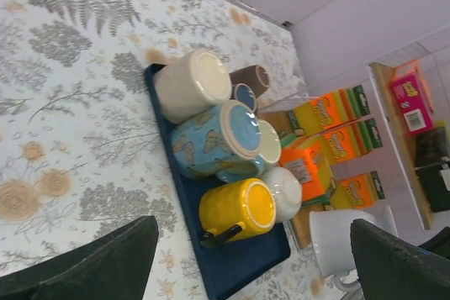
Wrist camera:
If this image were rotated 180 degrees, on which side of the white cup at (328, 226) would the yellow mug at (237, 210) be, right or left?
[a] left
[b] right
[b]
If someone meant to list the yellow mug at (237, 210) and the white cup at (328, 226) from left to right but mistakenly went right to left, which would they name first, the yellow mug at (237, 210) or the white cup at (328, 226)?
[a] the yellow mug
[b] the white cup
[b]
